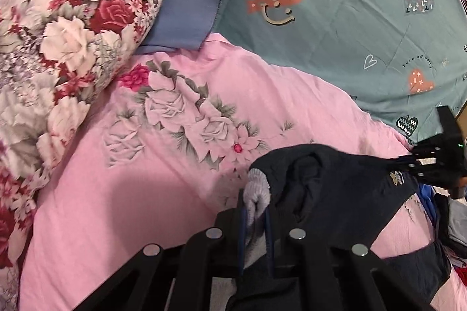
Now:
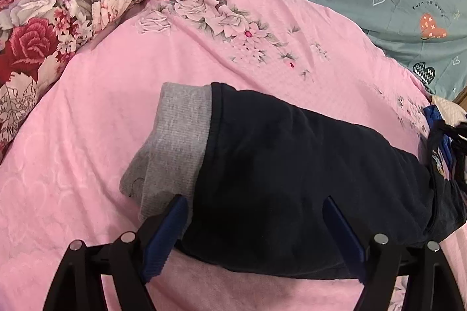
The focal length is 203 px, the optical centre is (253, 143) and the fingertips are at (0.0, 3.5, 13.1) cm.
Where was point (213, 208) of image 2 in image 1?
out of view
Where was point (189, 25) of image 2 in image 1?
[166, 143]
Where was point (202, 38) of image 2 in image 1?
[184, 169]
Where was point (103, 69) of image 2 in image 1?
[77, 234]
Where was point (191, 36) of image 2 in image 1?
[170, 167]
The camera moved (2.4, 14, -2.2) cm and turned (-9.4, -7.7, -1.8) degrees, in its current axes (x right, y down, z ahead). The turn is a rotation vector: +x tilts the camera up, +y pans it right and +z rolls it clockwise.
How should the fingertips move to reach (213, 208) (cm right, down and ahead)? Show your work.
In image 1: out of view, so can't triangulate
Estimated depth ≈ 10.9 cm
Right of the camera ≈ -2.2 cm
Down from the camera ≈ 3.7 cm
Offset = (right, down, depth) - fingertips = (-2.2, 3.7, 10.9) - (0.0, 3.5, 13.1) = (-2.2, 0.2, -2.2) cm
Between the fingers? maybe
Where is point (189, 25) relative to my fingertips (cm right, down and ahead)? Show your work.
In image 1: (166, 143)
Lens distortion: too large to triangulate
Estimated depth ≈ 25.9 cm
Right of the camera ≈ -9.6 cm
Down from the camera ≈ -17.8 cm
Offset = (right, down, depth) - fingertips = (-9.6, -17.8, 25.9) - (0.0, 3.5, 13.1) = (-9.6, -21.3, 12.8) cm
Between the fingers? no
